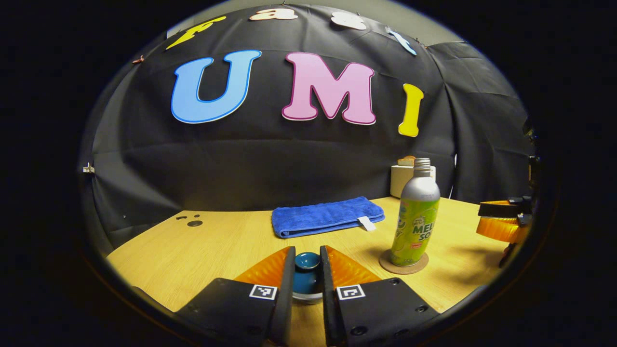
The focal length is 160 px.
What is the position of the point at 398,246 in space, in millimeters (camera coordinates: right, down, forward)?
(138, 118, 183)

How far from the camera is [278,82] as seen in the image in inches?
16.40

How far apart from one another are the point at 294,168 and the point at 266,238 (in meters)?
0.274

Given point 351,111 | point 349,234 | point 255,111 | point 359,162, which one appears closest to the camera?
point 349,234

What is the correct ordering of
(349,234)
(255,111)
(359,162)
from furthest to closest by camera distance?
(359,162), (255,111), (349,234)

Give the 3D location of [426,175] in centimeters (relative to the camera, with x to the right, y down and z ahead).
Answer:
(16.0, -0.5, 16.4)

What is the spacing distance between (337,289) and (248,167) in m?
0.469

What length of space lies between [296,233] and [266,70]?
58.0cm

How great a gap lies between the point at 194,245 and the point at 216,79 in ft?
1.819

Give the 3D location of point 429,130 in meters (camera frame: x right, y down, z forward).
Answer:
(0.667, -0.301, 0.615)

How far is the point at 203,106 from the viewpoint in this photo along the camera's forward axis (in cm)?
35.6

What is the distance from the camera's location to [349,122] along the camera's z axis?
51.5 cm

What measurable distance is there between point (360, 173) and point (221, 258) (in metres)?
0.551

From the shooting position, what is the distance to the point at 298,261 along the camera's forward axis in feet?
0.380

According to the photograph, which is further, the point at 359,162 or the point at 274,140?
the point at 359,162

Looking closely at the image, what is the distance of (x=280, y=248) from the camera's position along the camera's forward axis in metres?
0.282

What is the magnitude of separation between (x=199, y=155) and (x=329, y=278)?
0.517 m

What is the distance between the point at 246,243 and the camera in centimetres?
29.3

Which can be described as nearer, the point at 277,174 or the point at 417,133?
the point at 277,174

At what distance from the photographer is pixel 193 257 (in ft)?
0.657

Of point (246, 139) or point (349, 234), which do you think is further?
point (246, 139)

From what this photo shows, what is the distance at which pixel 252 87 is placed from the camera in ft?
1.303

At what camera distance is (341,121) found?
507mm
